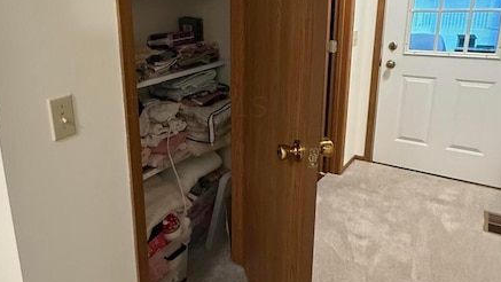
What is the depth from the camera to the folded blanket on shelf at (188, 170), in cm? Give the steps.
Edges: (176, 183), (216, 151)
Physical span across the view: about 26.3 cm
Span in the image = sqrt((216 - 176)^2 + (183 - 151)^2) = 51 px
Focal length: about 380 px
Depth = focal length * physical span / span in the image = 380 * 26.3 / 51 = 196.0 cm
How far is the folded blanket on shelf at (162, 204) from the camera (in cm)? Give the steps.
Edges: (145, 182), (148, 239)
Physical span across the view: about 25.6 cm
Span in the image = sqrt((148 - 145)^2 + (239 - 182)^2) = 57 px
Depth = focal length * physical span / span in the image = 380 * 25.6 / 57 = 170.7 cm
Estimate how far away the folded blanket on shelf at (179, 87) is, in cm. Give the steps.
Edges: (150, 95), (217, 76)
Physical span across the view: about 34.4 cm
Span in the image = sqrt((217 - 150)^2 + (95 - 76)^2) = 70 px
Depth = focal length * physical span / span in the image = 380 * 34.4 / 70 = 186.7 cm
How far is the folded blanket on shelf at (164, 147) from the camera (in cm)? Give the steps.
Edges: (147, 161), (185, 143)
Physical span across the view: about 19.5 cm
Span in the image = sqrt((185 - 147)^2 + (161 - 143)^2) = 42 px
Depth = focal length * physical span / span in the image = 380 * 19.5 / 42 = 176.4 cm
